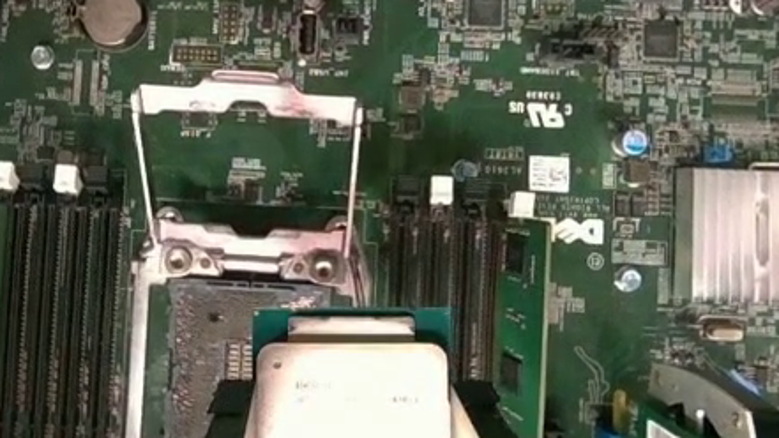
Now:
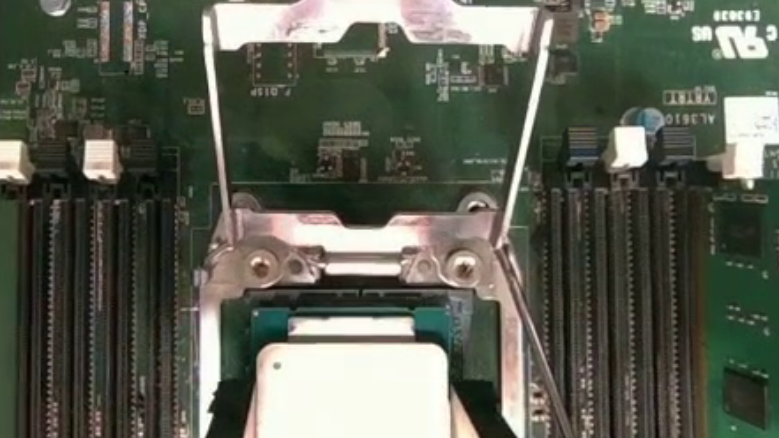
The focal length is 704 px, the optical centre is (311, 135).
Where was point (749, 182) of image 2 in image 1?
[521, 220]
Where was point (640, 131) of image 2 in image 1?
[450, 180]
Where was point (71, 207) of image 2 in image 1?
[45, 210]
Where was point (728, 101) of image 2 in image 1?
[532, 158]
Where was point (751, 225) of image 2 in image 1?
[518, 250]
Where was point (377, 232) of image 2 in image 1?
[261, 241]
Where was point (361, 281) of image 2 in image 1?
[251, 275]
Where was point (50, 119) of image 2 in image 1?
[34, 144]
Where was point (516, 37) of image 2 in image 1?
[343, 115]
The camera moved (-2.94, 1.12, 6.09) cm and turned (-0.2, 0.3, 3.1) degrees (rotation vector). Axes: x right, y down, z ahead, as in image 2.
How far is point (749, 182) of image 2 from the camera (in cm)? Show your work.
In image 1: (521, 220)
Lens distortion: small
With the camera's turn undone = (521, 220) rotated by (0.2, -0.3, -3.1) degrees = (521, 206)
Disparity in x = 521 - 749 = -228 px
Pixels from centre = 521 - 311 = 210 px
Depth = (focal length * move right - pixels from centre * move ahead) / disparity = (704 * (-2.94) - 210 * 6.09) / (-228) = (-2069.76 - 1278.9) / (-228) = -3348.66 / (-228) = 14.7 cm
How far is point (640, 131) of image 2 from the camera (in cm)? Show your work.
In image 1: (450, 180)
Lens distortion: small
With the camera's turn undone = (450, 180) rotated by (0.2, -0.3, -3.1) degrees = (448, 170)
Disparity in x = 448 - 640 = -192 px
Pixels from centre = 448 - 311 = 137 px
Depth = (focal length * move right - pixels from centre * move ahead) / disparity = (704 * (-2.94) - 137 * 6.09) / (-192) = (-2069.76 - 834.33) / (-192) = -2904.09 / (-192) = 15.1 cm
